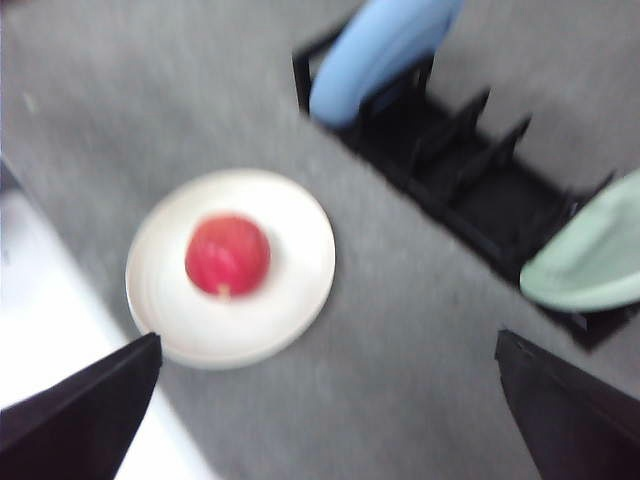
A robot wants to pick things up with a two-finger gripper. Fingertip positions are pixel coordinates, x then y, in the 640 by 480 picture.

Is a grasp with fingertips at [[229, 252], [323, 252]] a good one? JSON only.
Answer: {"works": false, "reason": "finger_hits_object"}

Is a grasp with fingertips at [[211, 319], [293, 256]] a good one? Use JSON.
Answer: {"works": false, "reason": "misses"}

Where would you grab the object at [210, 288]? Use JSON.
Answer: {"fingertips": [[182, 258], [273, 249]]}

